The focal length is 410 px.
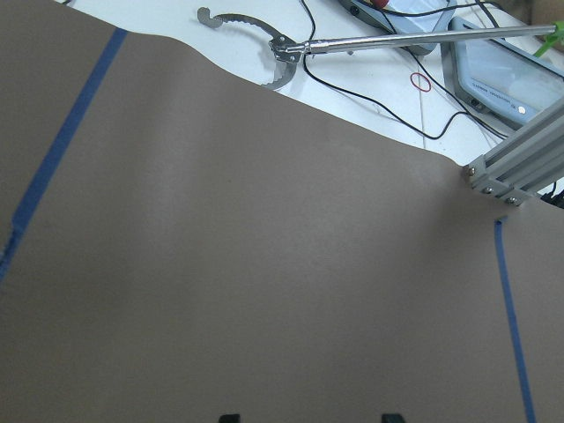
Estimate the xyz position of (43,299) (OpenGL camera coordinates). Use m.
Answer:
(-0.139, -0.050, -0.238)

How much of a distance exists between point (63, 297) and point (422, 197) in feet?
1.041

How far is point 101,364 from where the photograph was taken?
0.766 feet

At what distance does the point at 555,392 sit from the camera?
350mm

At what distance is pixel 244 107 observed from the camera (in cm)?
36.8

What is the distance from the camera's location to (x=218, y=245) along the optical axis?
29.6cm

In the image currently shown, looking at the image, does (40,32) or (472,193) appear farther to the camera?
(472,193)

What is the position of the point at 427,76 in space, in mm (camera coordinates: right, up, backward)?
(254, 241, -716)

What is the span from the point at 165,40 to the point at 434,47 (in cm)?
52.9

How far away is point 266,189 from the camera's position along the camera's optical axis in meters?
0.336

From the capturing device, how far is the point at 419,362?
313 mm

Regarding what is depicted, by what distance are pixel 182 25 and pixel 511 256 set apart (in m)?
0.483

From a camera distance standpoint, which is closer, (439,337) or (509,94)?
(439,337)

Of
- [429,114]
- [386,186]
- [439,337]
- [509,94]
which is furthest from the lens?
[509,94]

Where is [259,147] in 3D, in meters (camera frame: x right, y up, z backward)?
(-0.020, 0.057, -0.354)

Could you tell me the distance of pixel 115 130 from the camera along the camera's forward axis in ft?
1.009

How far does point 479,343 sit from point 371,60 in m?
0.487

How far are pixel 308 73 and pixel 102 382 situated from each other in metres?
0.492

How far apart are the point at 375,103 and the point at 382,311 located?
39.0 cm

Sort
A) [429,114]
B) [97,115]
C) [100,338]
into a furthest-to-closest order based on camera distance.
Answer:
[429,114] > [97,115] > [100,338]

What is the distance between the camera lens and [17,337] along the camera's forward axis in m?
0.225

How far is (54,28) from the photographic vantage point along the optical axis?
12.98 inches

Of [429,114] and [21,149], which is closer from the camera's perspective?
[21,149]
